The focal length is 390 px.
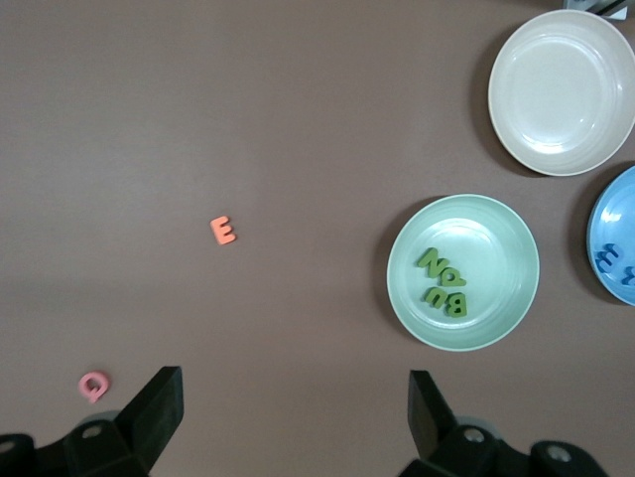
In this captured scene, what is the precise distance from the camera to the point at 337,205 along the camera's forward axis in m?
0.484

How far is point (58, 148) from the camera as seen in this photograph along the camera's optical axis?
45.0 cm

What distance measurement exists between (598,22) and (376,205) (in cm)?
35.1

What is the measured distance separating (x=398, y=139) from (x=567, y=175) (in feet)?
0.711

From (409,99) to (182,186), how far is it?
300mm

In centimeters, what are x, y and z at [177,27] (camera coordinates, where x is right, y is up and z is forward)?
(-16.9, 25.3, 44.9)

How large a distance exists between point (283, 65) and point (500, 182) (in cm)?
31.3

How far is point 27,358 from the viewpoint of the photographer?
1.535 feet

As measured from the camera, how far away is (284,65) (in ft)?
1.519

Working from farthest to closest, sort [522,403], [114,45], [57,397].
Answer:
[522,403] > [57,397] > [114,45]

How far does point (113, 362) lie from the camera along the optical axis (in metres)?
0.477

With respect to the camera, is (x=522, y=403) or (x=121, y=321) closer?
(x=121, y=321)

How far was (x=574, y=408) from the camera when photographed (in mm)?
536

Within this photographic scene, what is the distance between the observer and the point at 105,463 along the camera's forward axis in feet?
0.287

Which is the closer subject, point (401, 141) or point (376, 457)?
point (401, 141)

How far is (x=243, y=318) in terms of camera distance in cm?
48.6

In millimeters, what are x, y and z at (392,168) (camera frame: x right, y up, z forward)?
(91, 94, 485)

